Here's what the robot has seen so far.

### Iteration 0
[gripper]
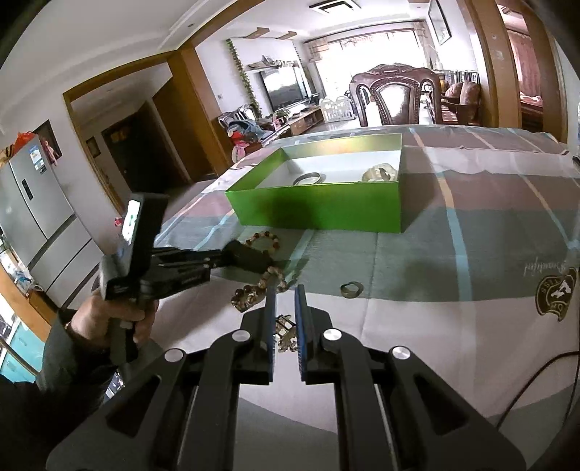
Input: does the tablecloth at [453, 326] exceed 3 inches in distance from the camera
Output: Yep

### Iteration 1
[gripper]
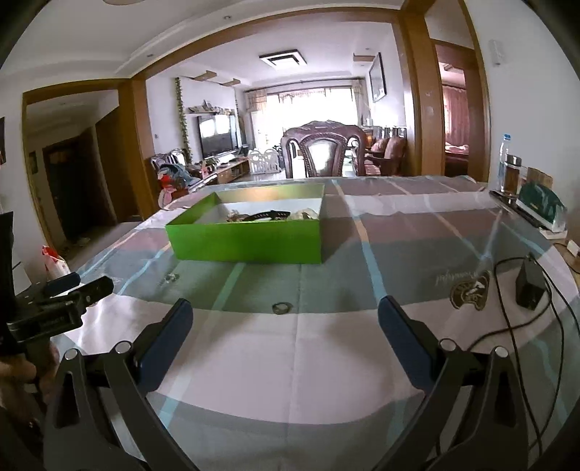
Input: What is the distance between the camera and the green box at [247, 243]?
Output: Along the camera's viewing axis, the green box at [247, 243] is 13.4 inches out.
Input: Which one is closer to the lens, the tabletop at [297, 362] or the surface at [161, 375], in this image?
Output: Comparing the tabletop at [297, 362] and the surface at [161, 375], the smaller distance from the camera belongs to the surface at [161, 375].
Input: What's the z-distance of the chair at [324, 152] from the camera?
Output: The camera sees the chair at [324, 152] at a depth of 42.4 inches.
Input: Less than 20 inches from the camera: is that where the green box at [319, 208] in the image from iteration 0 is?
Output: Yep
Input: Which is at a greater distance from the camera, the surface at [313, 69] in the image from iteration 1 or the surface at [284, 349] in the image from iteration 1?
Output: Between the surface at [313, 69] in the image from iteration 1 and the surface at [284, 349] in the image from iteration 1, the object deeper in the scene is the surface at [313, 69] in the image from iteration 1.

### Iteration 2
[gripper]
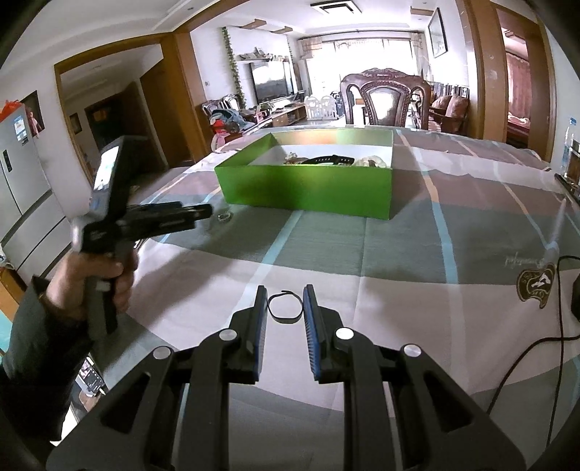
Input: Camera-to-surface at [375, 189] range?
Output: The image puts the surface at [375, 189] at a depth of 10.0 inches.
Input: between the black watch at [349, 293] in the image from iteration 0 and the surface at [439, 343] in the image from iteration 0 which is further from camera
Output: Of the black watch at [349, 293] in the image from iteration 0 and the surface at [439, 343] in the image from iteration 0, the more remote from the camera is the black watch at [349, 293] in the image from iteration 0.
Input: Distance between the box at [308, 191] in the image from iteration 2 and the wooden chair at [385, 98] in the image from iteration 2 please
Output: The real-world distance between the box at [308, 191] in the image from iteration 2 and the wooden chair at [385, 98] in the image from iteration 2 is approximately 35.3 inches.
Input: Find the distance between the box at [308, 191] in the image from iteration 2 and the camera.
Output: Seen from the camera, the box at [308, 191] in the image from iteration 2 lies at a depth of 11.8 inches.
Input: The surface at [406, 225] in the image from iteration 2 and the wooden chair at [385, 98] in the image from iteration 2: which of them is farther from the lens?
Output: When the surface at [406, 225] in the image from iteration 2 and the wooden chair at [385, 98] in the image from iteration 2 are compared by camera distance, the farther is the wooden chair at [385, 98] in the image from iteration 2.
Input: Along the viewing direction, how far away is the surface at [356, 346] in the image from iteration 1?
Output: Relative to the camera, the surface at [356, 346] in the image from iteration 1 sits at a depth of 7.8 inches.
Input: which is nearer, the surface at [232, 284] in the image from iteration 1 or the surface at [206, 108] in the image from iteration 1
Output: From the camera's viewpoint, the closer of the surface at [232, 284] in the image from iteration 1 and the surface at [206, 108] in the image from iteration 1 is the surface at [232, 284] in the image from iteration 1.
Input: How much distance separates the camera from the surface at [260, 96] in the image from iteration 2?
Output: Measured from the camera, the surface at [260, 96] in the image from iteration 2 is 153.2 inches away.
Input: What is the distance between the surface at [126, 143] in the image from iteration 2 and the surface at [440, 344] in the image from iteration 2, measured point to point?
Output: The real-world distance between the surface at [126, 143] in the image from iteration 2 and the surface at [440, 344] in the image from iteration 2 is approximately 12.9 inches.
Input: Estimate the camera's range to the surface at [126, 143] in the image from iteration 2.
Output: From the lens, the surface at [126, 143] in the image from iteration 2 is about 6.0 inches away.
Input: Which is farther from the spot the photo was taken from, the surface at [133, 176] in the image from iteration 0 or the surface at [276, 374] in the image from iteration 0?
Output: When the surface at [133, 176] in the image from iteration 0 and the surface at [276, 374] in the image from iteration 0 are compared by camera distance, the farther is the surface at [133, 176] in the image from iteration 0.
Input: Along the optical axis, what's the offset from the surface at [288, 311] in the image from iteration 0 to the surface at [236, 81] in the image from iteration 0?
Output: Subtracting the depth of the surface at [288, 311] in the image from iteration 0 from that of the surface at [236, 81] in the image from iteration 0 gives 117.5 inches.
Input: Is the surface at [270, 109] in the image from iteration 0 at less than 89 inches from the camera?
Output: Nope
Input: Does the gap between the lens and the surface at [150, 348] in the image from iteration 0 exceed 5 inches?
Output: Yep
